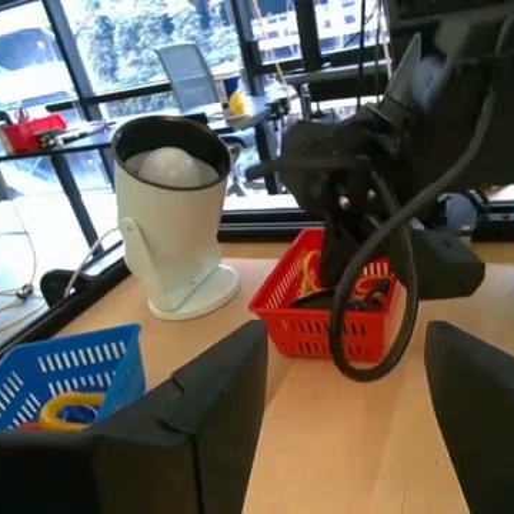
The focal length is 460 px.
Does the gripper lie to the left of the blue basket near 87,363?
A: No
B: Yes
A
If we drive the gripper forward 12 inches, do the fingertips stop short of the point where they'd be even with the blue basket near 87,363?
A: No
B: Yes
A
